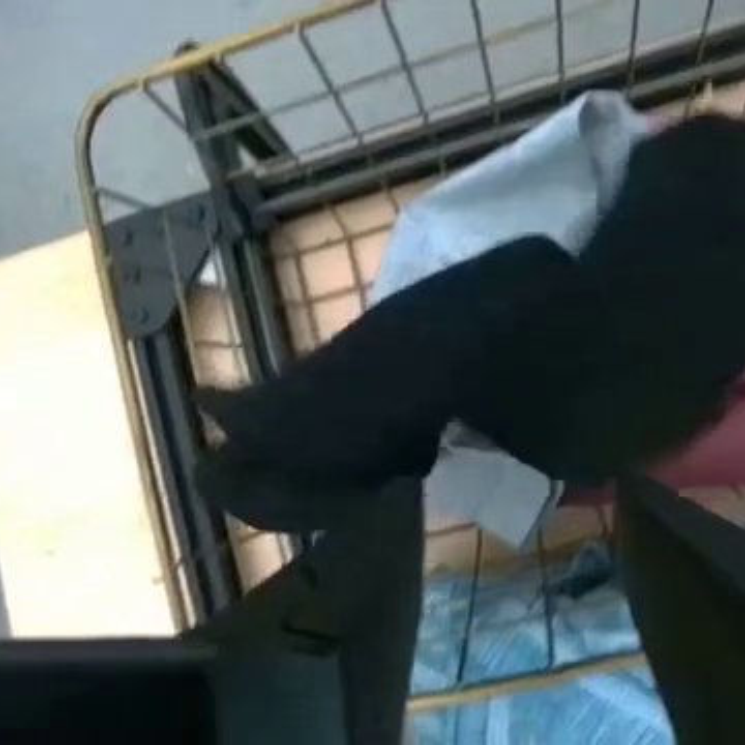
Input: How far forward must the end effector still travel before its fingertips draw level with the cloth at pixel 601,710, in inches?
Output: 3.2 inches
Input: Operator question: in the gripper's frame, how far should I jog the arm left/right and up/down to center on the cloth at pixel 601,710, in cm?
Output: 4.1 centimeters to the right, then 13.1 centimeters down
